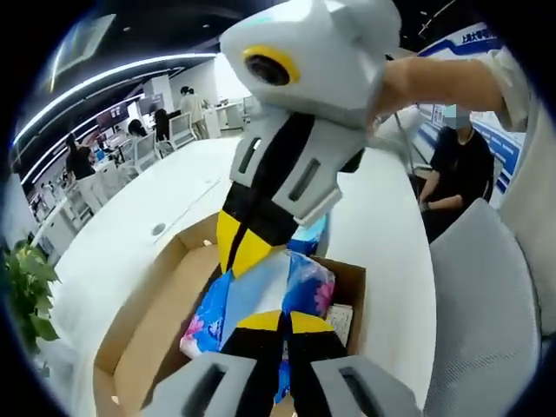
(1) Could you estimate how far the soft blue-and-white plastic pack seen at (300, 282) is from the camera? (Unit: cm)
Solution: Approximately 12.8 cm.
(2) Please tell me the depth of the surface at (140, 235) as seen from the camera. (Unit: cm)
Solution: Estimated at 36.1 cm.
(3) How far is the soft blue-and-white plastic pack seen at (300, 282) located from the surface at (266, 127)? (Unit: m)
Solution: 0.111 m
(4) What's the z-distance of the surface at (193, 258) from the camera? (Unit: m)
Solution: Roughly 0.259 m.
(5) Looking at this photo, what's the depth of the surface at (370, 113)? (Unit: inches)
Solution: Somewhere near 2.9 in.
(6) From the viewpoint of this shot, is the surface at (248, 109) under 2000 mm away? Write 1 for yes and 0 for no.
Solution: 0
